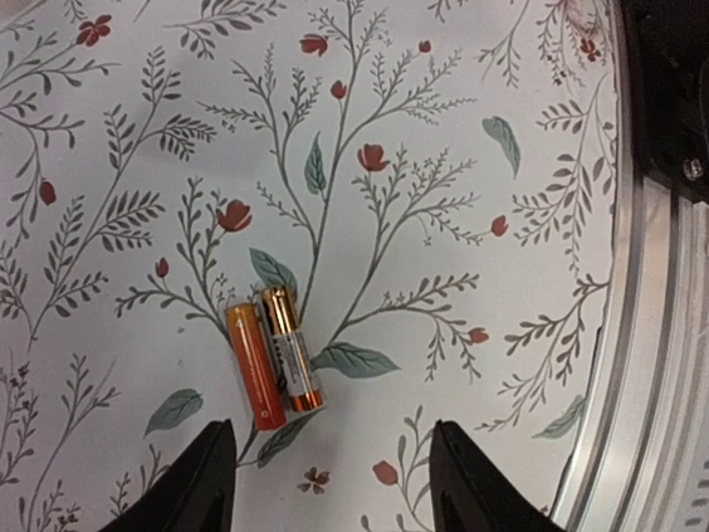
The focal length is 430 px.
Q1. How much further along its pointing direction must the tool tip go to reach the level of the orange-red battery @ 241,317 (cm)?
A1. It's 4.9 cm.

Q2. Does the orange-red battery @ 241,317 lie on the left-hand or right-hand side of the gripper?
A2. That's left.

